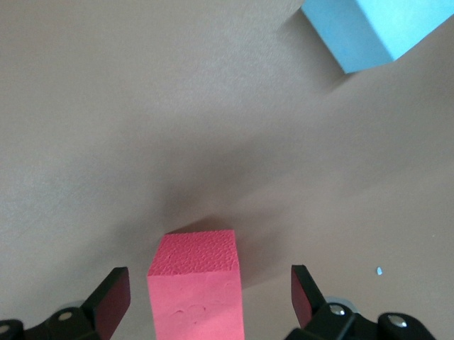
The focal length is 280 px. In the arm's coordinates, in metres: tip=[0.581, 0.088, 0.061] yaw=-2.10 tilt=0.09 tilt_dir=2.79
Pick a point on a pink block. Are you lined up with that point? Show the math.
Pink block: pixel (194, 282)
Going straight down, the gripper lands at: (213, 226)
Offset right in the image ≈ -0.011 m
Offset up in the image ≈ -0.015 m
Image right, in the arm's axes = (cos(yaw), sin(yaw)) = (cos(-2.10), sin(-2.10)) = (-0.505, -0.863)
Image up, in the arm's axes = (-sin(yaw), cos(yaw)) = (0.863, -0.505)
Move = offset right × image right + offset up × image up = -0.011 × (-0.505, -0.863) + (-0.015) × (0.863, -0.505) = (-0.007, 0.017) m
Target = tip + move = (0.581, 0.088) + (-0.007, 0.017) = (0.574, 0.105) m
Length of the move = √((-0.007)² + 0.017²) = 0.018 m
Lined up (within 0.02 m)? 0.018 < 0.02, so yes
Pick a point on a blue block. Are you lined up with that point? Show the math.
Blue block: pixel (366, 33)
Going straight down, the gripper lands at: (213, 226)
Offset right in the image ≈ 0.091 m
Offset up in the image ≈ 0.136 m
Image right, in the arm's axes = (cos(yaw), sin(yaw)) = (cos(-2.10), sin(-2.10)) = (-0.505, -0.863)
Image up, in the arm's axes = (-sin(yaw), cos(yaw)) = (0.863, -0.505)
Move = offset right × image right + offset up × image up = 0.091 × (-0.505, -0.863) + 0.136 × (0.863, -0.505) = (0.071, -0.147) m
Target = tip + move = (0.581, 0.088) + (0.071, -0.147) = (0.652, -0.059) m
Length of the move = √(0.071² + (-0.147)²) = 0.163 m
Lined up (within 0.02 m)? 0.163 ≥ 0.02, so no
